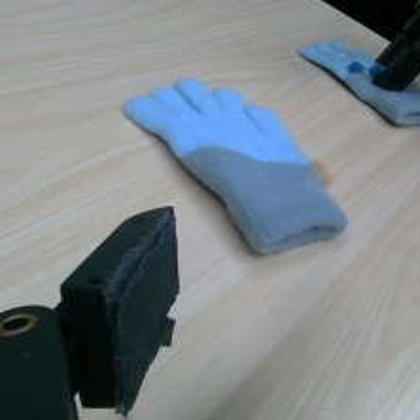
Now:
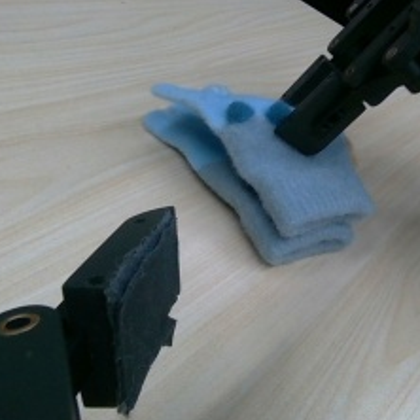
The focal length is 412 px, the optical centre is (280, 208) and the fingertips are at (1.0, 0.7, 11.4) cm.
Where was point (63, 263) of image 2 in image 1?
[38, 260]
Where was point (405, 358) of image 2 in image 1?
[402, 350]
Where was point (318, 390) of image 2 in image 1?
[311, 387]
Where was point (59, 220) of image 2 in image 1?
[33, 214]
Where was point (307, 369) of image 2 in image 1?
[299, 365]
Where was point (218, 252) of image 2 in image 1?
[205, 242]
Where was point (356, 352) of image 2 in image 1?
[351, 345]
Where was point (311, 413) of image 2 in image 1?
[303, 411]
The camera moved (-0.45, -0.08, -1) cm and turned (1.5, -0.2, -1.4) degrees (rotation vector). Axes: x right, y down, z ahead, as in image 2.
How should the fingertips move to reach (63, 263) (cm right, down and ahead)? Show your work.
In image 1: (38, 260)
Lens distortion: small
With the camera's turn undone = (38, 260) rotated by (-1.5, 0.2, 1.4) degrees = (38, 265)
Disparity in x = 38 - 63 = -25 px
Pixels from centre = 38 - 280 = -242 px
Depth = (focal length * move right - pixels from centre * move ahead) / disparity = (412 * (-0.45) - (-242) * (-1)) / (-25) = (-185.4 - 242) / (-25) = -427.4 / (-25) = 17.1 cm
Right of the camera = (x - centre x) * depth / focal length = (63 - 280) * 17.1 / 412 = -9.0 cm
Down from the camera = (y - centre y) * depth / focal length = (263 - 208) * 17.1 / 412 = 2.3 cm
Offset = (right, down, depth) - fingertips = (-9.0, 2.3, 17.1) - (1.0, 0.7, 11.4) = (-10.0, 1.6, 5.7) cm
Is that point where the fingertips would close? no
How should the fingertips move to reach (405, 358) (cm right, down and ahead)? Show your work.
In image 1: (402, 350)
Lens distortion: small
With the camera's turn undone = (402, 350) rotated by (-1.5, 0.2, 1.4) degrees = (401, 365)
Disparity in y = 365 - 358 = 7 px, too small to triangulate
Estimated depth ~ 18.6 cm
Right of the camera = (x - centre x) * depth / focal length = (405 - 280) * 18.6 / 412 = 5.6 cm
Down from the camera = (y - centre y) * depth / focal length = (358 - 208) * 18.6 / 412 = 6.8 cm
Offset = (right, down, depth) - fingertips = (5.6, 6.8, 18.6) - (1.0, 0.7, 11.4) = (4.6, 6.1, 7.2) cm
Is that point where the fingertips would close? no
